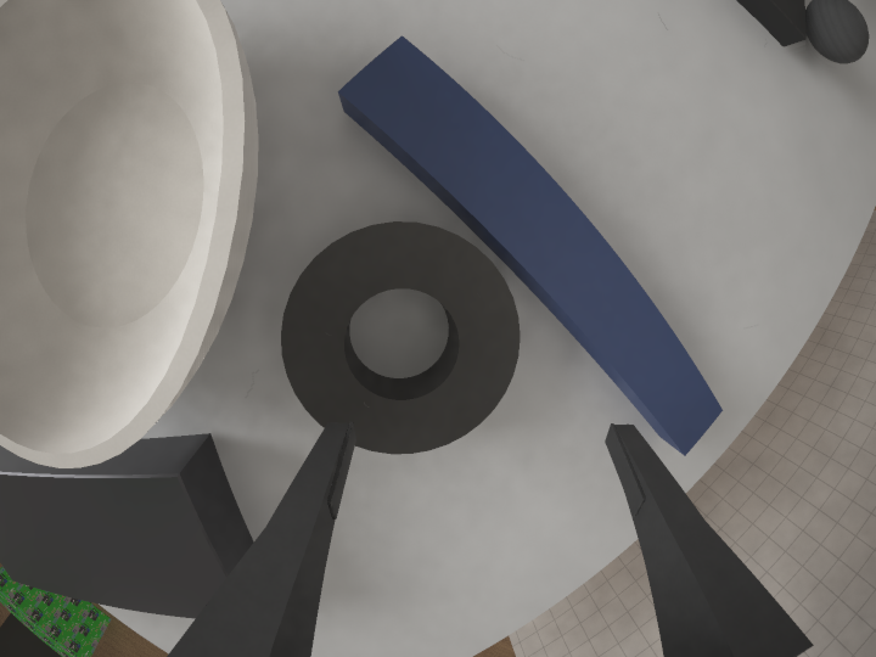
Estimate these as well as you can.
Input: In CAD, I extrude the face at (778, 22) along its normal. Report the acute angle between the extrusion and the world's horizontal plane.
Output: 0°
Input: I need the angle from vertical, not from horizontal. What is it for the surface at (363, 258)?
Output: 90°
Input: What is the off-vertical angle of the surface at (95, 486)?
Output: 90°
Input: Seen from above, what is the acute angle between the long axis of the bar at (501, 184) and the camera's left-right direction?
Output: 44°
